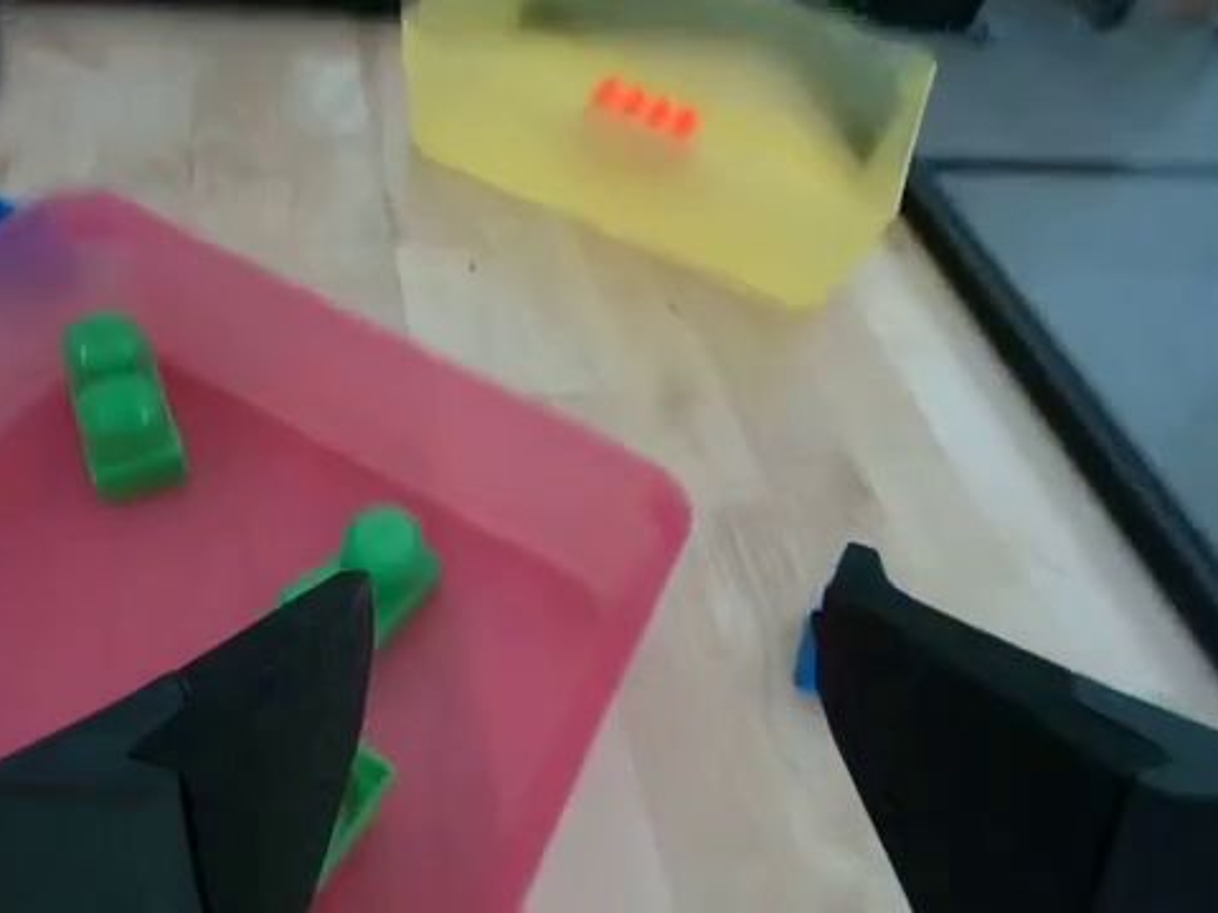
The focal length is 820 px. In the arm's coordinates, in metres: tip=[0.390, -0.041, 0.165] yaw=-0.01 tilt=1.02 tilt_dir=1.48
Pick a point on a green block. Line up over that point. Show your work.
Green block: at (123, 407)
Spot straight below the gripper: (463, 869)
Error right in the picture ≈ -0.125 m
Error up in the picture ≈ 0.131 m
Picture right, in the arm's axes = (cos(yaw), sin(yaw)) = (cos(-0.01), sin(-0.01)) = (1.000, -0.010)
Picture up, in the arm's axes = (-sin(yaw), cos(yaw)) = (0.010, 1.000)
Move = error right × picture right + error up × picture up = -0.125 × (1.000, -0.010) + 0.131 × (0.010, 1.000) = (-0.124, 0.132) m
New position = tip + move = (0.390, -0.041) + (-0.124, 0.132) = (0.266, 0.091) m
Length of the move = √((-0.124)² + 0.132²) = 0.181 m
Lined up to begin with (within 0.02 m)? 0.181 ≥ 0.02, so no
